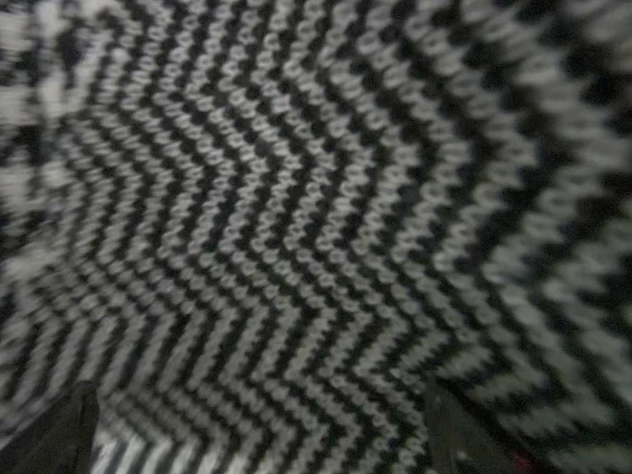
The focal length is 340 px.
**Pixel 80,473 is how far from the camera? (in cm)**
8.1 cm

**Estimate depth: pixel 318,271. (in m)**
0.116 m

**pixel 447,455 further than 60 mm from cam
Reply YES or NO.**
YES

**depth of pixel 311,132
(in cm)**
10.3 cm

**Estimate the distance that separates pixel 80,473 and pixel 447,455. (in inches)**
3.8 in

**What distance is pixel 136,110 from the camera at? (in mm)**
114 mm

